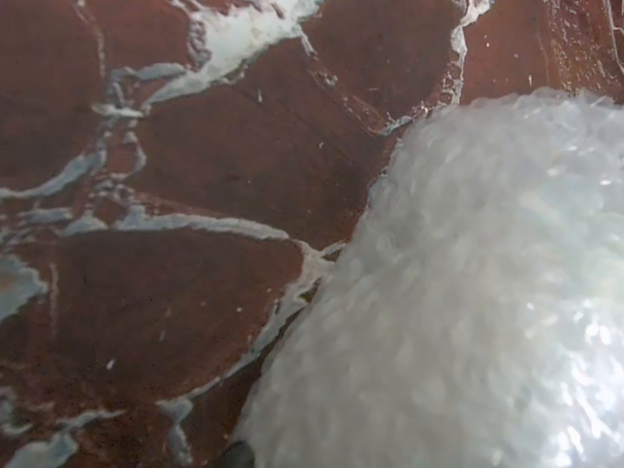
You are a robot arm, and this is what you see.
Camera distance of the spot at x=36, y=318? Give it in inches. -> 4.4
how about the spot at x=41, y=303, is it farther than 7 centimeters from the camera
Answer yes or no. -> Yes.
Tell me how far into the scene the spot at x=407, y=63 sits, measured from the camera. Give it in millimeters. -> 172
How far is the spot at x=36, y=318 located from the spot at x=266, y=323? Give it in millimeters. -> 52
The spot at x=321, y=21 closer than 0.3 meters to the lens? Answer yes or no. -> Yes.
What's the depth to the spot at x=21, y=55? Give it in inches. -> 4.3
